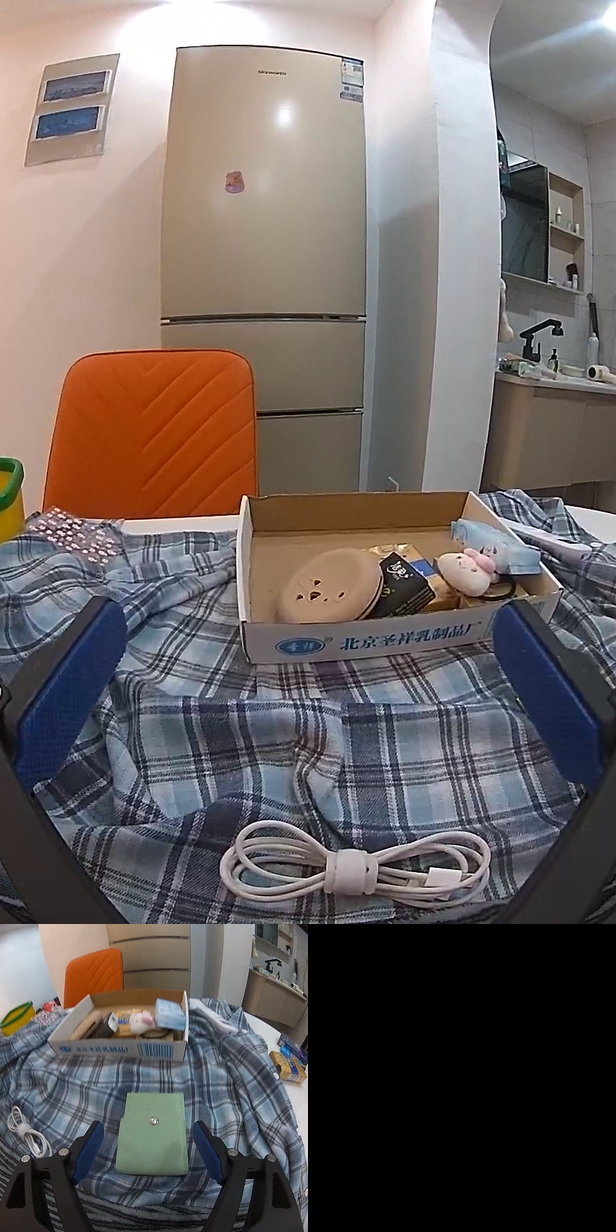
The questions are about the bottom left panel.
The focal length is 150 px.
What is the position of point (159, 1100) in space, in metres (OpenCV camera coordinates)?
(0.007, 0.026, 0.171)

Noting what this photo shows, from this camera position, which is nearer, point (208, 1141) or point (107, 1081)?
point (208, 1141)

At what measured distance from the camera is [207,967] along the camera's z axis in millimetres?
1015

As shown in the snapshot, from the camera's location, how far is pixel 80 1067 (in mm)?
217

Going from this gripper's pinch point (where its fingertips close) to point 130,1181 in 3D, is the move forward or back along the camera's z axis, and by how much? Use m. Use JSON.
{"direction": "back", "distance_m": 0.020}

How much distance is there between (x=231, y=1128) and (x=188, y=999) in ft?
1.141

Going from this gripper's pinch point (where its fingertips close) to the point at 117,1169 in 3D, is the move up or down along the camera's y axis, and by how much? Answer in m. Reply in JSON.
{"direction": "down", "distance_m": 0.046}

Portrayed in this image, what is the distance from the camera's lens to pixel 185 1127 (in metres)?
0.147

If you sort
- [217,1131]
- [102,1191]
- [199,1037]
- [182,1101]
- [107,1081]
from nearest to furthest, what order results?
[102,1191] → [217,1131] → [182,1101] → [107,1081] → [199,1037]

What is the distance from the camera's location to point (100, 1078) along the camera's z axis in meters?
0.199

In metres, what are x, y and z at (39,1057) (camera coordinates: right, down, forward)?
(-0.250, -0.049, 0.247)

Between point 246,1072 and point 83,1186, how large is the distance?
0.782 ft

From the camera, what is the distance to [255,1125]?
0.429ft

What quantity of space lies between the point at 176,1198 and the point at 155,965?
106.7 cm

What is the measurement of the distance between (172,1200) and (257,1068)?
0.186m

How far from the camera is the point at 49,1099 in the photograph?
176 mm

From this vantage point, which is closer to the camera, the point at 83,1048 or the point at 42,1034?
the point at 83,1048

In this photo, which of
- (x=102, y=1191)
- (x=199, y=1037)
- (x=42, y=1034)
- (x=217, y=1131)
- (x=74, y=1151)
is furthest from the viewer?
(x=42, y=1034)

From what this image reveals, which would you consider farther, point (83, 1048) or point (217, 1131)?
point (83, 1048)

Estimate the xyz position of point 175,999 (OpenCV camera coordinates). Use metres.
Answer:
(0.050, -0.181, 0.298)

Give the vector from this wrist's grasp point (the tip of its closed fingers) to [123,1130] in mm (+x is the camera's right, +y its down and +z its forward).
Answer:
(-28, 14, 18)

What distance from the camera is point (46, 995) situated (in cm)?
214.4

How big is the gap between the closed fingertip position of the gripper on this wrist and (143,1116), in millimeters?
30

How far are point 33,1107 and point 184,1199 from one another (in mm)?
227

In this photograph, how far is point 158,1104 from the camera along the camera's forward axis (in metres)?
0.167

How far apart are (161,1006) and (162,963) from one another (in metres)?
0.829

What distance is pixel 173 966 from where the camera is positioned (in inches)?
29.37
